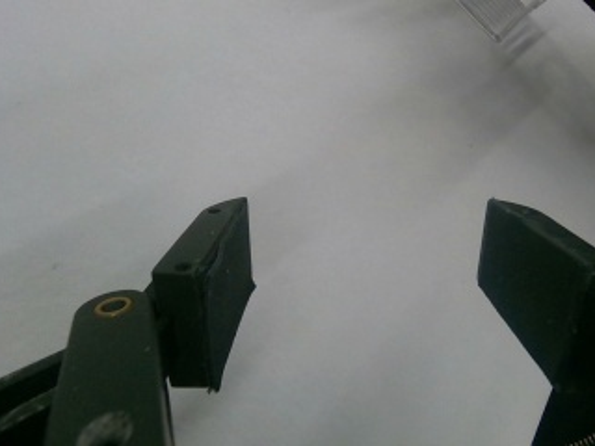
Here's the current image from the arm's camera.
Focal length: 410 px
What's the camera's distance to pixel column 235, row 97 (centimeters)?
19.8cm
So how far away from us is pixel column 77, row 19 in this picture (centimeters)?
18.4cm
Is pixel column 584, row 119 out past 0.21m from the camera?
yes
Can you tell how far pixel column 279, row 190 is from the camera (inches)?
7.3in
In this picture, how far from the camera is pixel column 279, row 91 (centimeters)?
21.0cm
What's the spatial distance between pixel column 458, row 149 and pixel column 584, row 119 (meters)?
0.172m
